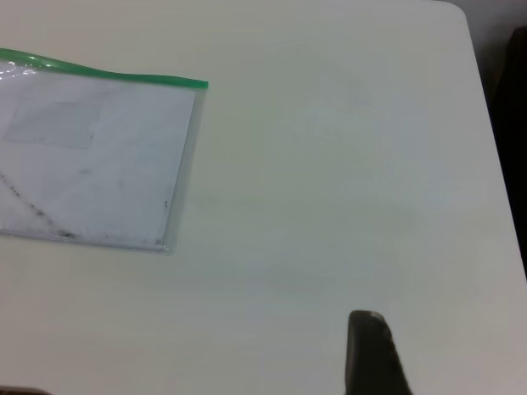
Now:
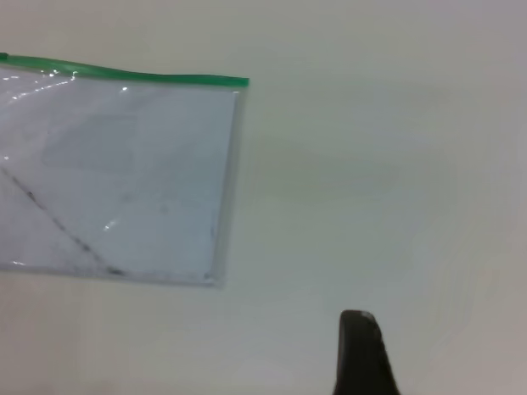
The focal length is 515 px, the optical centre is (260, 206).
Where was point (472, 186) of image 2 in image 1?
[401, 180]
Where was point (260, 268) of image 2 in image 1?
[210, 237]
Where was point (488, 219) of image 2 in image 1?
[415, 207]
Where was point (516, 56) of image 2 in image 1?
[438, 82]
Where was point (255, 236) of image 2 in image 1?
[206, 210]
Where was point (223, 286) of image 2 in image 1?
[173, 252]
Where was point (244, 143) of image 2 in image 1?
[200, 133]
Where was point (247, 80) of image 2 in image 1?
[206, 83]
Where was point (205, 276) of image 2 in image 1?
[156, 243]
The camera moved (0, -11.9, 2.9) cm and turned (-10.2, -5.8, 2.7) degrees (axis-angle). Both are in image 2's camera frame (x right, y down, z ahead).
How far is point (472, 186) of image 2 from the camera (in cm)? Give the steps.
Match in image 1: (401, 180)
Lens distortion: small
Corrected for the turn = (401, 180) rotated by (10.2, 5.8, -2.7) degrees = (460, 75)
Shift in y = 75 - 186 = -111 px
Pixels from centre = 75 - 206 = -131 px
Depth = (focal length * move down - pixels from centre * move ahead) / shift = (515 * (-11.9) - (-131) * 2.9) / (-111) = (-6128.5 - (-379.9)) / (-111) = -5748.6 / (-111) = 51.8 cm
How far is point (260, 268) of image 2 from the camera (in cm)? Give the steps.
Match in image 1: (210, 237)
Lens distortion: small
Corrected for the turn = (210, 237) rotated by (10.2, 5.8, -2.7) degrees = (262, 146)
Shift in y = 146 - 268 = -122 px
Pixels from centre = 146 - 206 = -60 px
Depth = (focal length * move down - pixels from centre * move ahead) / shift = (515 * (-11.9) - (-60) * 2.9) / (-122) = (-6128.5 - (-174)) / (-122) = -5954.5 / (-122) = 48.8 cm
